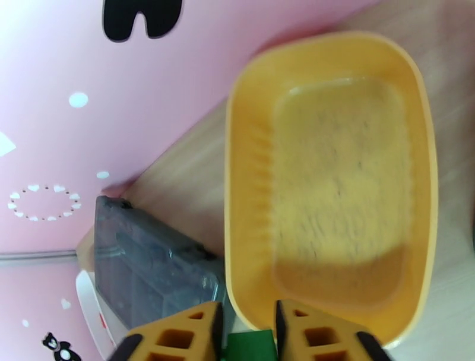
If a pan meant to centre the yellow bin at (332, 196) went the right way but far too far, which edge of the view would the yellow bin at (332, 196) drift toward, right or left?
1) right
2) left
2) left
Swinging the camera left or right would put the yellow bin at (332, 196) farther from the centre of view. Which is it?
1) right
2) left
2) left
